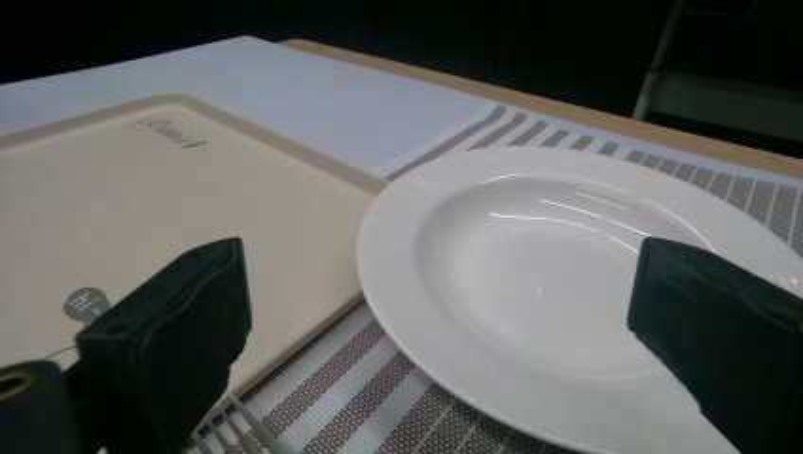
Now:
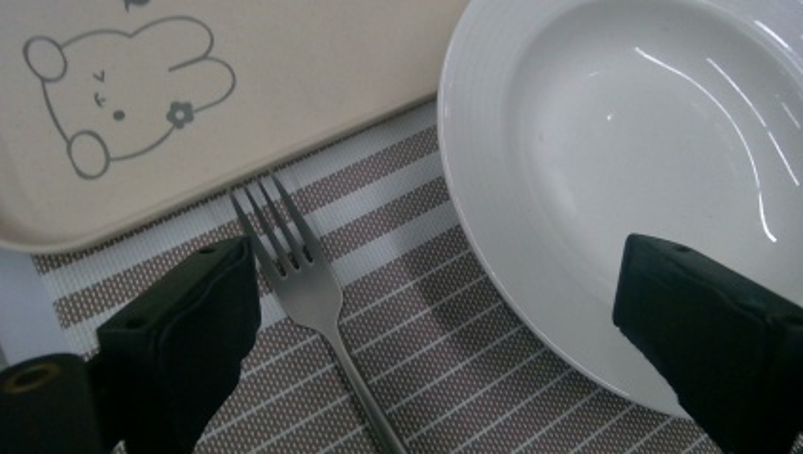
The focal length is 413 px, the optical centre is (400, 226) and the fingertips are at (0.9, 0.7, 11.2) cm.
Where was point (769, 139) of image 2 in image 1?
[632, 230]
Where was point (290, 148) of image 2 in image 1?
[251, 372]
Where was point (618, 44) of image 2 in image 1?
[480, 215]
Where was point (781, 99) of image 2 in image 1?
[616, 204]
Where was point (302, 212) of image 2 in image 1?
[273, 437]
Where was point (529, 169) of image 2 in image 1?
[464, 316]
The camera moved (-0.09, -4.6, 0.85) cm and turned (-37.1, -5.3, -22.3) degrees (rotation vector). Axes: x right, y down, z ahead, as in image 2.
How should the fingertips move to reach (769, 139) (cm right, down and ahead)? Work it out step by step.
Same point in image 1: (632, 230)
Lens distortion: small
Without the rotation = (632, 230) rotated by (37.1, 5.3, 22.3) degrees = (761, 51)
Shift in y = 51 - 139 = -88 px
Pixels from centre = 51 - 226 = -175 px
Depth = (focal length * move down - pixels from centre * move ahead) / shift = (413 * (-4.6) - (-175) * 0.85) / (-88) = (-1899.8 - (-148.75)) / (-88) = -1751.05 / (-88) = 19.9 cm
Right of the camera ≈ 18.0 cm
Down from the camera ≈ -4.3 cm
Offset = (right, down, depth) - fingertips = (18.0, -4.3, 19.9) - (0.9, 0.7, 11.2) = (17.1, -5.0, 8.7) cm
Would the fingertips close on that exact spot? no
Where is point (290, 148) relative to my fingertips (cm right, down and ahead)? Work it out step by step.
Same point in image 1: (251, 372)
Lens distortion: small
Without the rotation = (251, 372) rotated by (37.1, 5.3, 22.3) degrees = (299, 40)
Shift in y = 40 - 148 = -108 px
Pixels from centre = 40 - 226 = -186 px
Depth = (focal length * move down - pixels from centre * move ahead) / shift = (413 * (-4.6) - (-186) * 0.85) / (-108) = (-1899.8 - (-158.1)) / (-108) = -1741.7 / (-108) = 16.1 cm
Right of the camera = (x - centre x) * depth / focal length = (290 - 400) * 16.1 / 413 = -4.3 cm
Down from the camera = (y - centre y) * depth / focal length = (148 - 226) * 16.1 / 413 = -3.0 cm
Offset = (right, down, depth) - fingertips = (-4.3, -3.0, 16.1) - (0.9, 0.7, 11.2) = (-5.2, -3.7, 4.9) cm
Would the fingertips close on that exact spot? no
